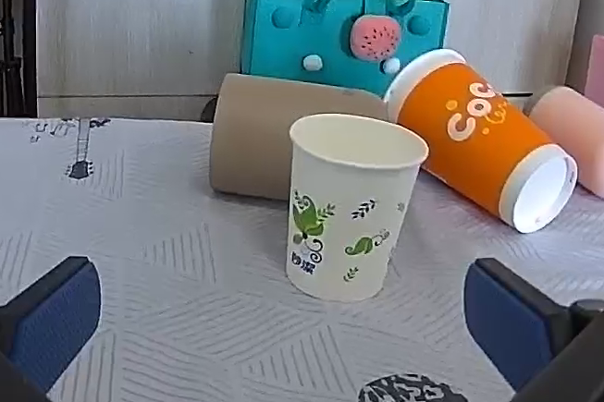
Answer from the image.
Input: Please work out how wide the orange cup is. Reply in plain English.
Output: Approximately 0.070 meters.
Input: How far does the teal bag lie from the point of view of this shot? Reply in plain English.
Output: 0.963 meters or so.
